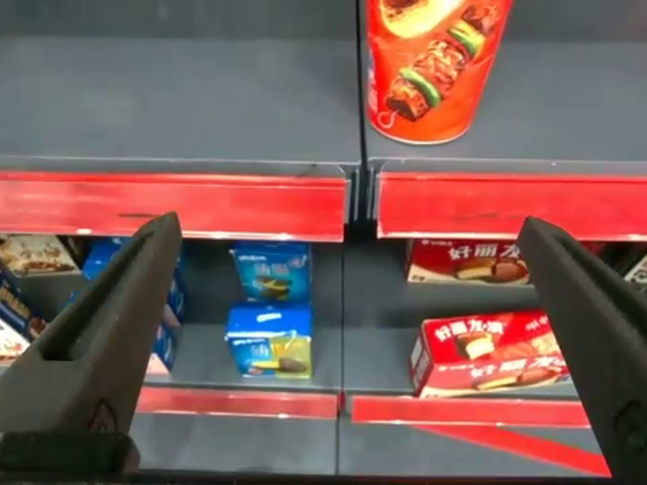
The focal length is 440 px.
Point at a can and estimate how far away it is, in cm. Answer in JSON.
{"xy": [433, 35], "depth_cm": 21.5}
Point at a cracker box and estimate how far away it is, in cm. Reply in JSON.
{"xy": [480, 352], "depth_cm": 50.2}
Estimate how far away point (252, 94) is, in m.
0.300
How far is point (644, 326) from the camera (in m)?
0.085
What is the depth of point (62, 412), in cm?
6.7
